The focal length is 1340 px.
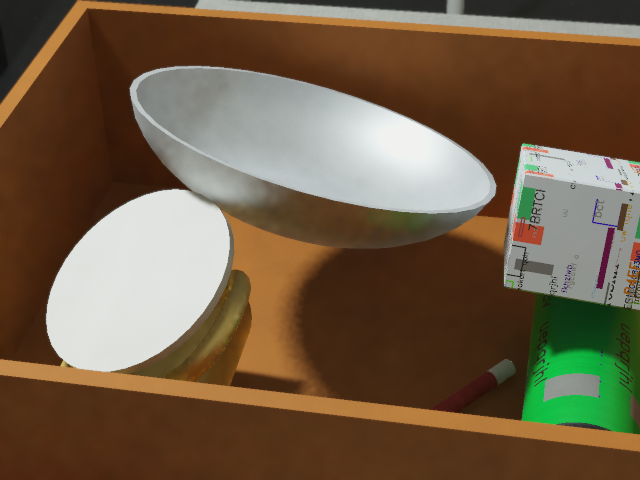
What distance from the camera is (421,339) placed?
0.689 metres

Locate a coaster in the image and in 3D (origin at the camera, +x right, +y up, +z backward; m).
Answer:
(140, 282), at (-0.078, -0.018, -0.578)

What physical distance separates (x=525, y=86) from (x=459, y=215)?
0.504 feet

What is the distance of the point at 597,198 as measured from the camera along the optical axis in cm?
57.5

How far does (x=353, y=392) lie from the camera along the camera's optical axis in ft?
2.163

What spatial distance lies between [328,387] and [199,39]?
0.212 meters

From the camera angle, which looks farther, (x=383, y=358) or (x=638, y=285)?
(x=383, y=358)

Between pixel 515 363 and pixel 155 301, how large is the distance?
20.2cm

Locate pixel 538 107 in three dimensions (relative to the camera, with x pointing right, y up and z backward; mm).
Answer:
(118, 72, -724)

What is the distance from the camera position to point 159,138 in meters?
0.582

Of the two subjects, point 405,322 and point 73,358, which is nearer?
point 73,358

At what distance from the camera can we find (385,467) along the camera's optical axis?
1.614ft

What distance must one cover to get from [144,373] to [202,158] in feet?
0.310

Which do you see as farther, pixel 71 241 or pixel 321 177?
pixel 71 241

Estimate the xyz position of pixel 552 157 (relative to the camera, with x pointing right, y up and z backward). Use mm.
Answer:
(109, 39, -625)

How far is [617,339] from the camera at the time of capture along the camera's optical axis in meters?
0.610

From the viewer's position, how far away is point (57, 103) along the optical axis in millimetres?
713

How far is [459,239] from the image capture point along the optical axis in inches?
29.79
